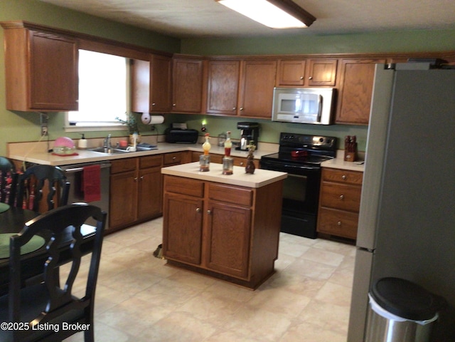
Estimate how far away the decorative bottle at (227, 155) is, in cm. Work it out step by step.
Edge pixels: (229, 131), (227, 175)
Actual span ~ 36.6 cm
Span in pixels = sqrt((229 - 227)**2 + (175 - 131)**2) = 44 px
Focal length ~ 380 px
Distance = focal length * actual span / span in pixels = 380 * 36.6 / 44 = 316.1 cm
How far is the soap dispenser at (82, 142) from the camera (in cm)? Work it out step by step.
Edge pixels: (82, 133), (82, 149)
Actual span ~ 17.9 cm
Span in pixels = 149 - 133 = 16 px
Distance = focal length * actual span / span in pixels = 380 * 17.9 / 16 = 425.1 cm
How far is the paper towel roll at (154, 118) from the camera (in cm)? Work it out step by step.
Edge pixels: (141, 118), (164, 118)
Actual span ~ 31.8 cm
Span in pixels = 164 - 141 = 23 px
Distance = focal length * actual span / span in pixels = 380 * 31.8 / 23 = 525.4 cm
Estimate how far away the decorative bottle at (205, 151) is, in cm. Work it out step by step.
Edge pixels: (206, 133), (204, 171)
Actual span ~ 33.2 cm
Span in pixels = sqrt((206 - 204)**2 + (171 - 133)**2) = 38 px
Distance = focal length * actual span / span in pixels = 380 * 33.2 / 38 = 332.0 cm
